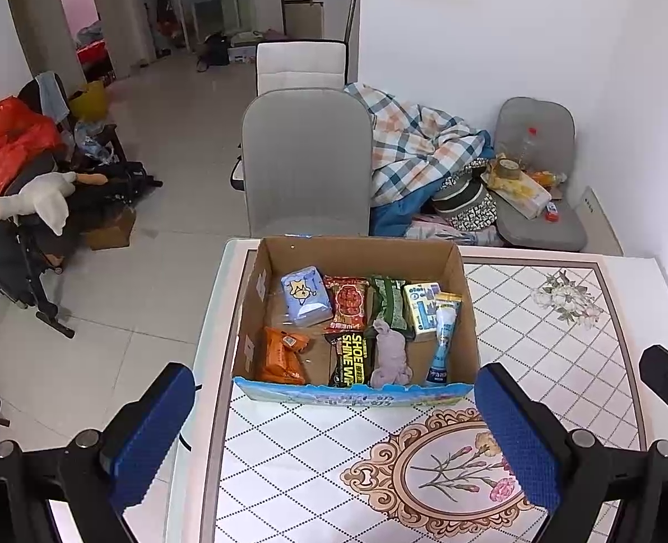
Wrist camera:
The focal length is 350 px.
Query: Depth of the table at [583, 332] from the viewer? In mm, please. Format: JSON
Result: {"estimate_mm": 572}
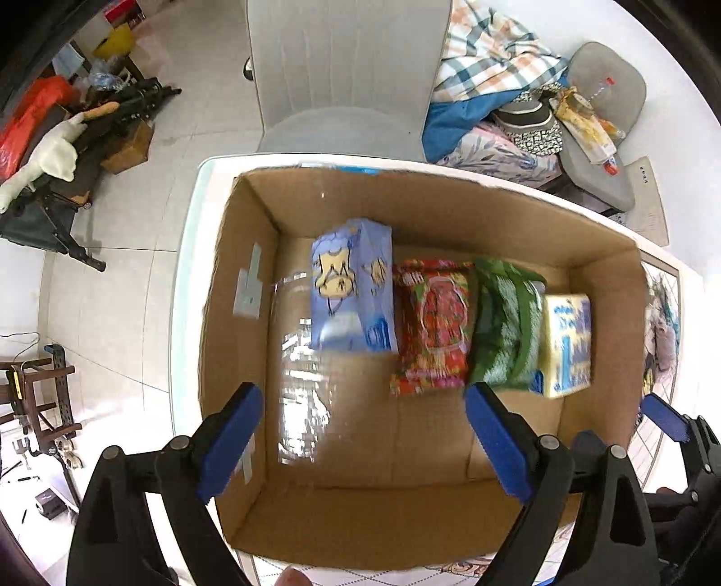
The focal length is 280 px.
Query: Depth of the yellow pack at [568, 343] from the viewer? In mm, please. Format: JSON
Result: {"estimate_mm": 199}
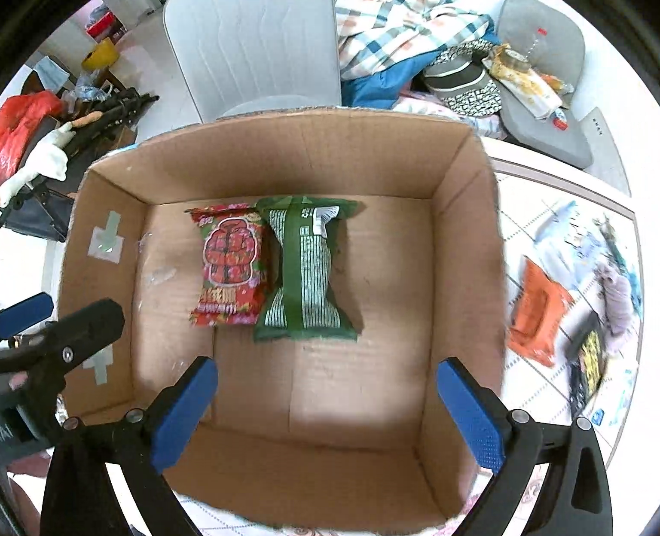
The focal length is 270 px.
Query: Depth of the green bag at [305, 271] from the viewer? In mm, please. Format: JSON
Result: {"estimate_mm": 180}
